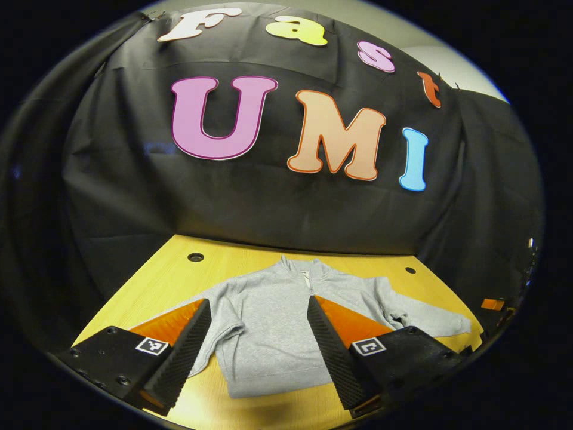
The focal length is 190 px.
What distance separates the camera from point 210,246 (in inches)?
23.50

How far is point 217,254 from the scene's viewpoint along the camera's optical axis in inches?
22.21

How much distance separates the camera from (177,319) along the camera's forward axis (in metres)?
0.09

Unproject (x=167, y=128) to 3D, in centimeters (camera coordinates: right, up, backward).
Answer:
(-35.7, 31.2, -45.2)

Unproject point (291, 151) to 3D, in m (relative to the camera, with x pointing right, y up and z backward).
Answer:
(0.019, 0.213, -0.538)

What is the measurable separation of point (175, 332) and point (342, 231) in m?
0.65

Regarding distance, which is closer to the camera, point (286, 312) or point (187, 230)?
point (286, 312)

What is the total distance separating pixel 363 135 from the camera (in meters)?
0.54

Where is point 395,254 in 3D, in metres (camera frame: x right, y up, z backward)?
(0.498, -0.196, -0.748)

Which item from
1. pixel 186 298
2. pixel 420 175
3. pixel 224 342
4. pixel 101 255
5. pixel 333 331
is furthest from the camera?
pixel 420 175

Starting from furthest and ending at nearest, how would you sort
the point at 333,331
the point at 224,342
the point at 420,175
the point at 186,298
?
1. the point at 420,175
2. the point at 186,298
3. the point at 224,342
4. the point at 333,331

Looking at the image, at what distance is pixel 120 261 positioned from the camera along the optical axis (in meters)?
0.49

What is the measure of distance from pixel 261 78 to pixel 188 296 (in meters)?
0.69

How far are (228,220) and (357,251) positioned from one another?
0.50 meters

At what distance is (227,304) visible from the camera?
1.179 ft

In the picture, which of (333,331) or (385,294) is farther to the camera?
(385,294)

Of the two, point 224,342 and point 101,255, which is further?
point 101,255

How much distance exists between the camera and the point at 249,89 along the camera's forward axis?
437mm

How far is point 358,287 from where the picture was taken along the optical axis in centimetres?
49.9

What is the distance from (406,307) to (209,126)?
818 mm

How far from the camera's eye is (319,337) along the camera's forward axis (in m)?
0.10

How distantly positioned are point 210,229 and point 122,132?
1.683ft

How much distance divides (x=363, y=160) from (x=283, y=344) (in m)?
0.62
